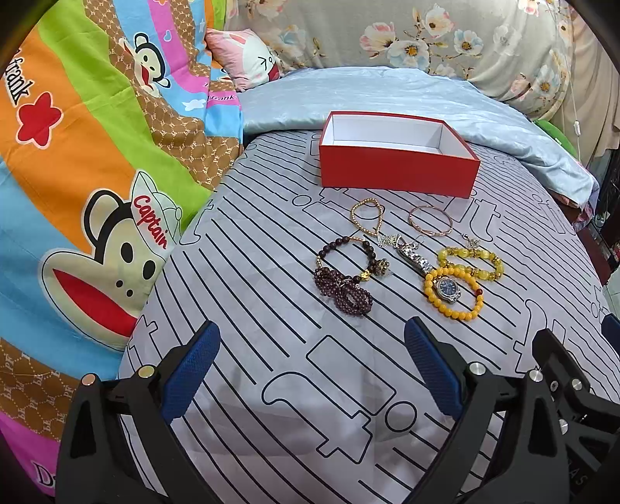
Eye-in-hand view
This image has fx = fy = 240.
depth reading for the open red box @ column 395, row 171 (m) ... 0.295
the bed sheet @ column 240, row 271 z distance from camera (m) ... 0.248
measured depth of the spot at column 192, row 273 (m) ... 0.250
